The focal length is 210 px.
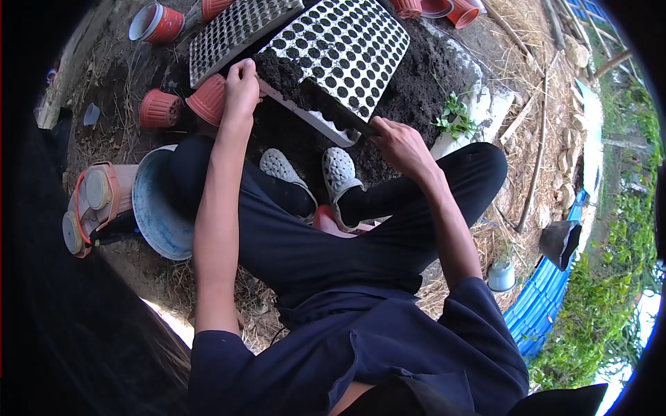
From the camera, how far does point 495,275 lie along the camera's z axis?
3.172 feet

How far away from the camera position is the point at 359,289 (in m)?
0.421

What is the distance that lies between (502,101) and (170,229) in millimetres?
1470

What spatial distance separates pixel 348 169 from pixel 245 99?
471mm

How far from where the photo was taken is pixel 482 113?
0.731 m

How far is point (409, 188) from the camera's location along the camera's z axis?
1.758 ft

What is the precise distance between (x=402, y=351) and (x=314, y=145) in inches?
26.04

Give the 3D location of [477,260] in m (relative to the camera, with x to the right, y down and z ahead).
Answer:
(0.265, 0.094, 0.362)

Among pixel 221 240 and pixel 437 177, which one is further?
pixel 437 177

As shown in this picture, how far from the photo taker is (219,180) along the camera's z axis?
262 millimetres

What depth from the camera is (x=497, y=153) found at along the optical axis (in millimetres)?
387

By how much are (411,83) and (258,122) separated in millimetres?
547

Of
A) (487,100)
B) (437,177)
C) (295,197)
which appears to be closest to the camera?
(437,177)

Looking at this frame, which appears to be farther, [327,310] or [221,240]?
[327,310]

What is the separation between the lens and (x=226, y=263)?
0.287 meters

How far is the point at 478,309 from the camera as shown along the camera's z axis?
25.7 centimetres

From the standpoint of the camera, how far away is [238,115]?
0.252 meters

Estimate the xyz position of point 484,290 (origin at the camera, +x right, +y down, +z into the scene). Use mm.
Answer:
(239, 132, 290)

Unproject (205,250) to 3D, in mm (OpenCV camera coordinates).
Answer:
(-206, 54, 264)

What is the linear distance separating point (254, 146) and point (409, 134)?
1.894 ft

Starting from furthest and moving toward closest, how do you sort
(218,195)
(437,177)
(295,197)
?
(295,197)
(437,177)
(218,195)

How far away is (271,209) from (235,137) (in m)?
0.167
